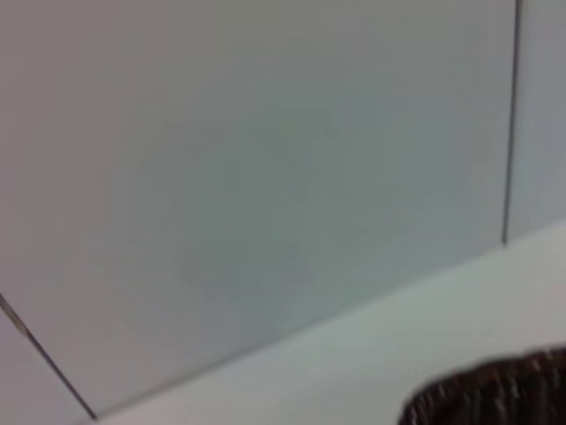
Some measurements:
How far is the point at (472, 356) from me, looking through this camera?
44.1 centimeters
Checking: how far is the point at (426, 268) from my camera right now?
51.1 centimeters
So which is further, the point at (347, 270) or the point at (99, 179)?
the point at (347, 270)
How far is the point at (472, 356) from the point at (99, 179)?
31.9 centimeters
